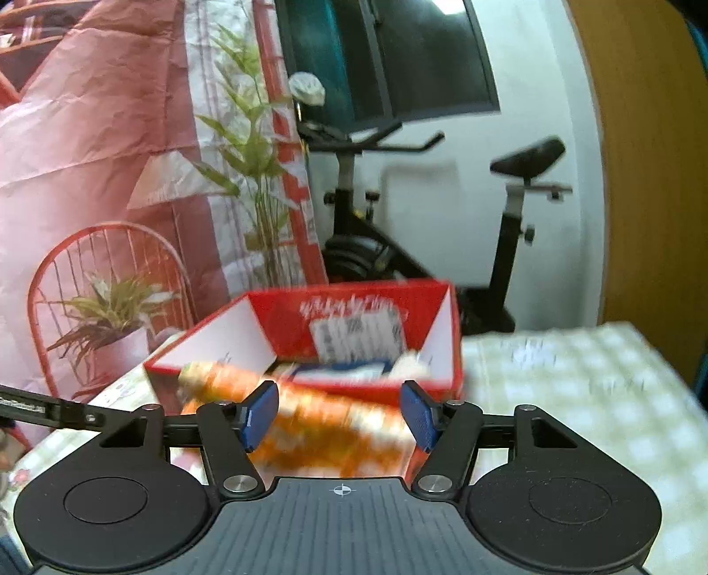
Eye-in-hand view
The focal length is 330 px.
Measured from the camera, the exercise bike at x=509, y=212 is 84 cm away.
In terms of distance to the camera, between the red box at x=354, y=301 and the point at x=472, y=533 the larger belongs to the red box at x=354, y=301.
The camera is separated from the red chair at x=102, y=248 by 56 cm.
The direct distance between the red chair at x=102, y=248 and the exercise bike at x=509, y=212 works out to 104 cm.
